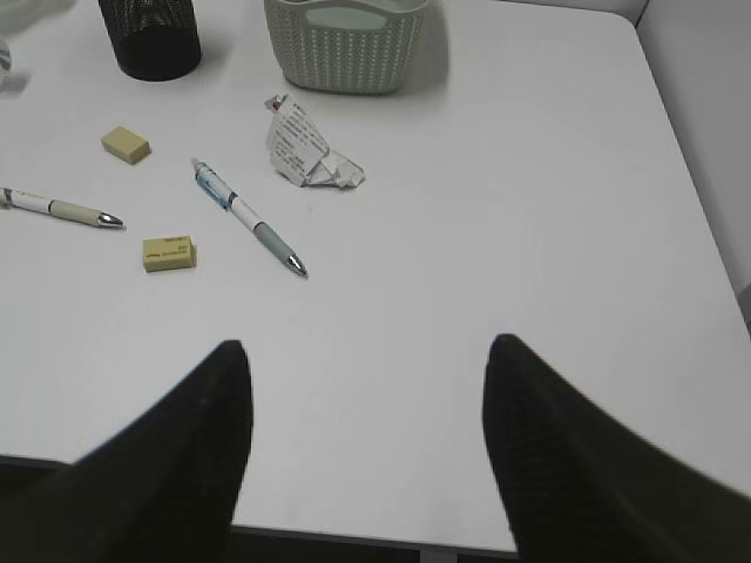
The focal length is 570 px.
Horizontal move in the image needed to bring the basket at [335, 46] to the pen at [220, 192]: left.
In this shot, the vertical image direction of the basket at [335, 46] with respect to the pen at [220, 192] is up.
